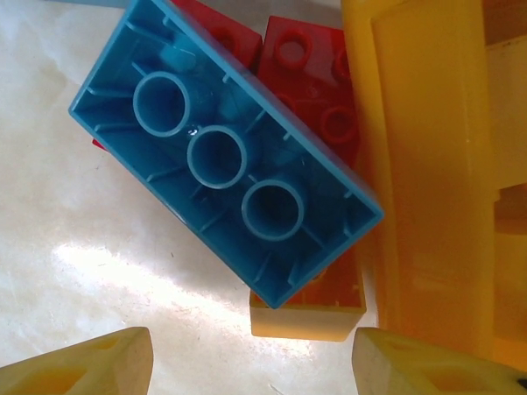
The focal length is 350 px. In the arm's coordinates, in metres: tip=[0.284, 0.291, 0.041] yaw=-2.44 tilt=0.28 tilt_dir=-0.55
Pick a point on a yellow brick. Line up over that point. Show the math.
Yellow brick: pixel (308, 310)
Going straight down, the gripper lands at: (256, 327)
Error right in the image ~ 0.016 m
Error up in the image ~ 0.008 m
Image right, in the arm's axes = (cos(yaw), sin(yaw)) = (cos(-2.44), sin(-2.44)) = (-0.764, -0.645)
Image up, in the arm's axes = (-sin(yaw), cos(yaw)) = (0.645, -0.764)
Move = error right * image right + error up * image up = 0.016 * (-0.764, -0.645) + 0.008 * (0.645, -0.764) = (-0.007, -0.016) m
New position = tip + move = (0.284, 0.291) + (-0.007, -0.016) = (0.277, 0.275) m
Length of the move = sqrt((-0.007)**2 + (-0.016)**2) = 0.017 m
Lined up before the move (within 0.02 m)? 0.017 < 0.02, so yes
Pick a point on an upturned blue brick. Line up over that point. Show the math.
Upturned blue brick: pixel (226, 167)
Going straight down, the gripper lands at: (256, 327)
Error right in the image ~ -0.005 m
Error up in the image ~ 0.048 m
Image right, in the arm's axes = (cos(yaw), sin(yaw)) = (cos(-2.44), sin(-2.44)) = (-0.764, -0.645)
Image up, in the arm's axes = (-sin(yaw), cos(yaw)) = (0.645, -0.764)
Move = error right * image right + error up * image up = -0.005 * (-0.764, -0.645) + 0.048 * (0.645, -0.764) = (0.035, -0.033) m
New position = tip + move = (0.284, 0.291) + (0.035, -0.033) = (0.319, 0.258) m
Length of the move = sqrt(0.035**2 + (-0.033)**2) = 0.048 m
Lined up before the move (within 0.02 m)? 0.048 >= 0.02, so no
